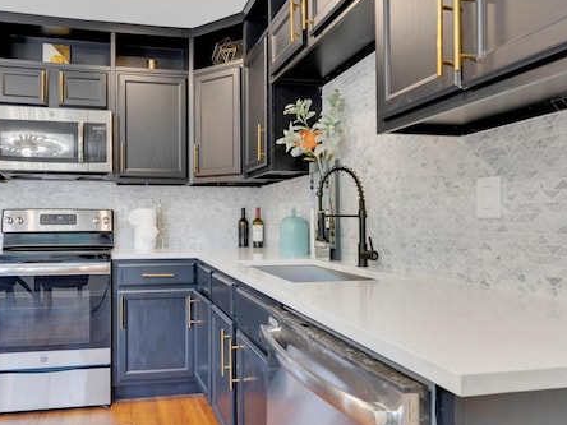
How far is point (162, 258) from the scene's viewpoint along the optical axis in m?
2.90

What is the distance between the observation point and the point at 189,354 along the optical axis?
2937 mm

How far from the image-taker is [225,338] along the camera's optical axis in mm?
2144

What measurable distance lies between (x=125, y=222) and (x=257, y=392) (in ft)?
6.81

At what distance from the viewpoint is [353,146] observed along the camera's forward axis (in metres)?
2.27

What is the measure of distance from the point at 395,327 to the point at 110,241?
273 cm

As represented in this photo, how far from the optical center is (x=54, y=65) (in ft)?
9.95

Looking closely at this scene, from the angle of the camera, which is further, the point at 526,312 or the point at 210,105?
the point at 210,105

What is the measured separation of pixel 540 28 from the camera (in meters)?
0.86

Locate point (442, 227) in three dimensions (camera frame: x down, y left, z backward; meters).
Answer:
(0.05, -0.51, -1.67)

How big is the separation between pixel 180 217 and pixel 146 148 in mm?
586

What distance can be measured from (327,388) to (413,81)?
0.74m

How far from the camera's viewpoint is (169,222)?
139 inches

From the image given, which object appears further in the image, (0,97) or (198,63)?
(198,63)

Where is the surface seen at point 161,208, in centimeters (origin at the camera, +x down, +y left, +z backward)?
(-3, 86, -351)

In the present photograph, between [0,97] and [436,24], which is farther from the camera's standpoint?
[0,97]

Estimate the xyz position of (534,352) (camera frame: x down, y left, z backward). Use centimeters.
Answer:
(20, -37, -78)

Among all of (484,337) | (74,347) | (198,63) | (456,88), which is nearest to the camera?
(484,337)

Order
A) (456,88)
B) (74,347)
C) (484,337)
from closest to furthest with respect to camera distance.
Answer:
(484,337)
(456,88)
(74,347)

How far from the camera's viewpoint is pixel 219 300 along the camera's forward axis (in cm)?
229

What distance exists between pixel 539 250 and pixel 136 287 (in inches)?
85.6

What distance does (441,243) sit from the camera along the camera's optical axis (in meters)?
1.68

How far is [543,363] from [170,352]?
2486mm
